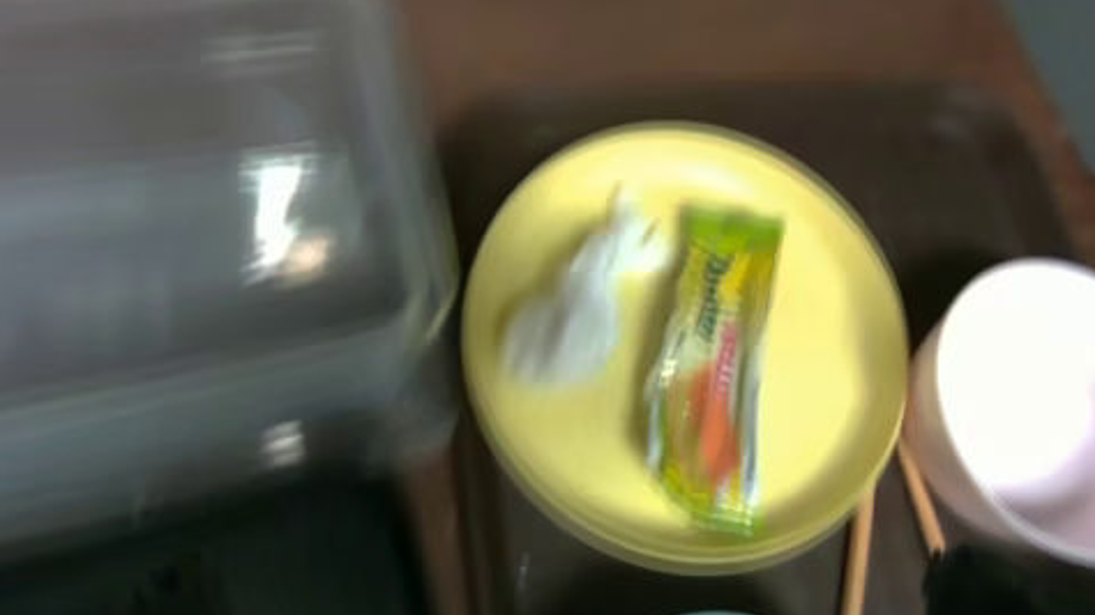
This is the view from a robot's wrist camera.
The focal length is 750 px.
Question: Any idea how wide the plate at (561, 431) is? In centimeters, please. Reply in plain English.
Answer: Edge to edge, the plate at (561, 431) spans 18.6 cm.

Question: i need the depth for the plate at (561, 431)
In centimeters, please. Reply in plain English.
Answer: The plate at (561, 431) appears at a camera distance of 29.8 cm.

